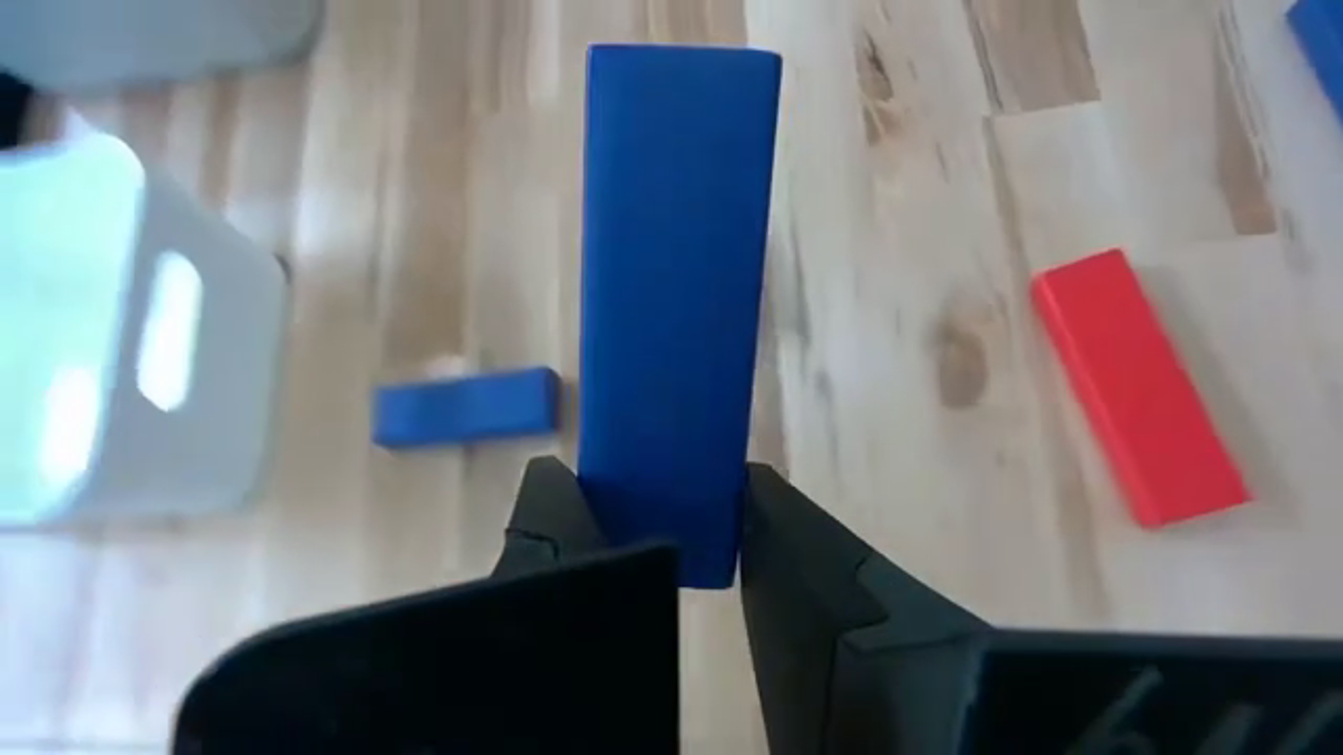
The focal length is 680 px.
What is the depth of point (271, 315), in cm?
30.5
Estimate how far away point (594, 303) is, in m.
0.09
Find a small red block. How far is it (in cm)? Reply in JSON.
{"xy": [1171, 464], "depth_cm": 21.2}
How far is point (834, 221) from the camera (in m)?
0.27
